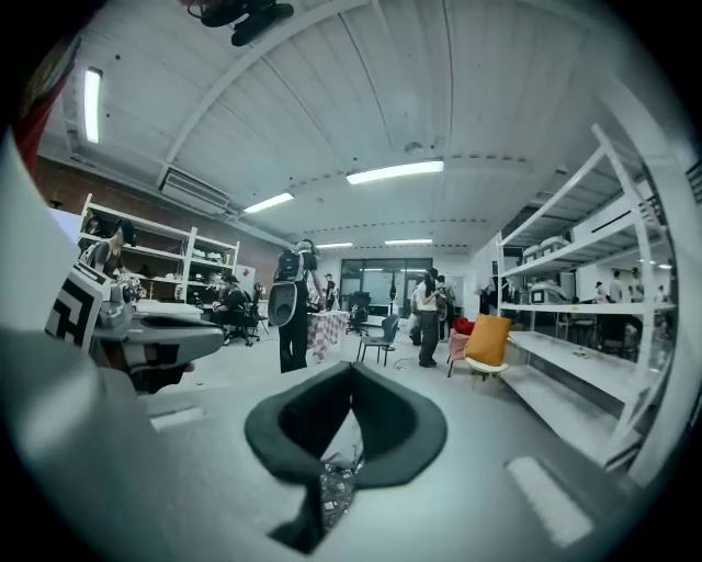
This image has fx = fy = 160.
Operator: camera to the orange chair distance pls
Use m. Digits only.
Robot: 1.32
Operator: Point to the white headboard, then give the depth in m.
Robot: No white headboard visible
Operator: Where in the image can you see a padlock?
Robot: Not in view
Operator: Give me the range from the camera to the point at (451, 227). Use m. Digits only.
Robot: 3.70
